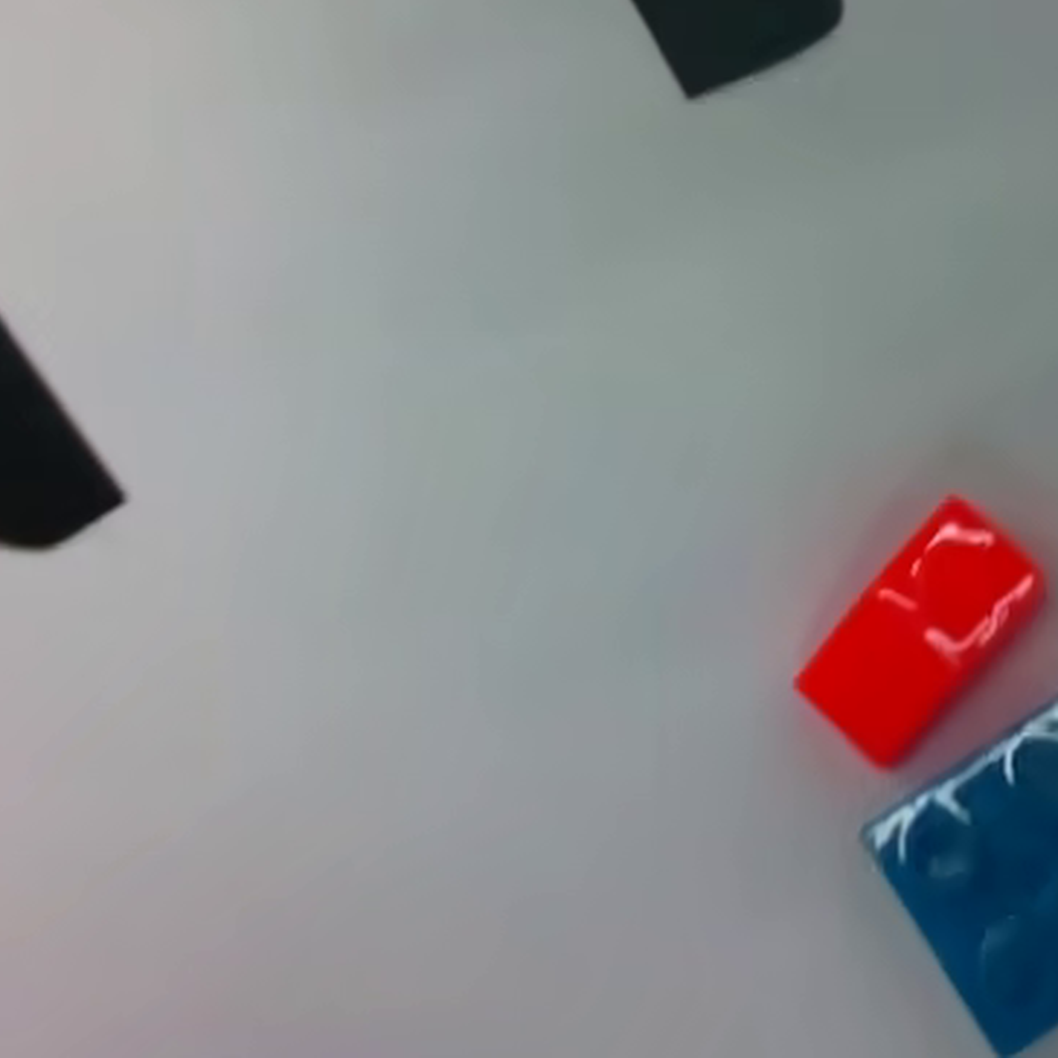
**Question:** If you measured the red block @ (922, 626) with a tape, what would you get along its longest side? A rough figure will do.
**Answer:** 31 millimetres.

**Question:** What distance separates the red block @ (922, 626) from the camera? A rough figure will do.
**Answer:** 213 millimetres.

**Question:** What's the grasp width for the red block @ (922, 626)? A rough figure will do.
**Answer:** 16 millimetres.

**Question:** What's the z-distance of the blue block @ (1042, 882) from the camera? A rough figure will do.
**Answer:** 210 millimetres.

